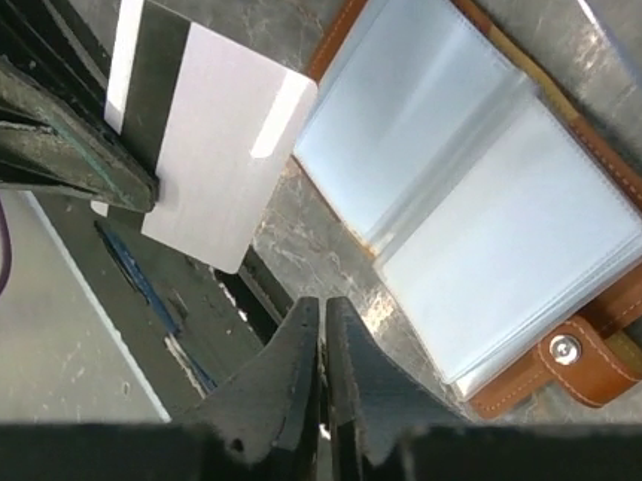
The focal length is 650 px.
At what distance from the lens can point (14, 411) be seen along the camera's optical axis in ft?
1.997

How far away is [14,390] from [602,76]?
0.579 m

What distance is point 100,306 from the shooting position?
448mm

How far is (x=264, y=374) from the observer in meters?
0.096

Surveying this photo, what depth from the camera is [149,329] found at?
0.407 metres

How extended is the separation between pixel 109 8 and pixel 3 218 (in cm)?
20.5

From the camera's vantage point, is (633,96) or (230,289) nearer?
(633,96)

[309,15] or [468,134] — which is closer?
[468,134]

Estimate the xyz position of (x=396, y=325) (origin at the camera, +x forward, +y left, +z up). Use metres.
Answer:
(0.276, -0.033, -0.036)

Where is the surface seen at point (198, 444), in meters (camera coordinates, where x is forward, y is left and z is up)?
(0.035, 0.007, -0.011)

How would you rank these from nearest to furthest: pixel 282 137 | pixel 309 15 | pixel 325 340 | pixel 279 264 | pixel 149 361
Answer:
pixel 325 340, pixel 282 137, pixel 309 15, pixel 279 264, pixel 149 361

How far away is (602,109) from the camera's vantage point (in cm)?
20.0

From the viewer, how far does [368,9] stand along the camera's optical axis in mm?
242

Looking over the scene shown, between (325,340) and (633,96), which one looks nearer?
(325,340)

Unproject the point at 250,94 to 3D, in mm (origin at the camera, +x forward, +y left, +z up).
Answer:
(172, 19, 39)

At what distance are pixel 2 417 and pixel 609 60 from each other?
644 mm

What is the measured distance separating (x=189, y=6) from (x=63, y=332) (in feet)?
0.947

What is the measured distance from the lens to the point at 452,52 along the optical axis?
0.222 meters

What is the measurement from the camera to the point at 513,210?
21.3 centimetres

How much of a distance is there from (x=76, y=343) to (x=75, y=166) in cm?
32.6

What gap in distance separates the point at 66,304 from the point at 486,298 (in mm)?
363

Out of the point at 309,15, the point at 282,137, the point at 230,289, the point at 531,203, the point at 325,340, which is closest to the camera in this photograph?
the point at 325,340

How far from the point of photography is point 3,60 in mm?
169
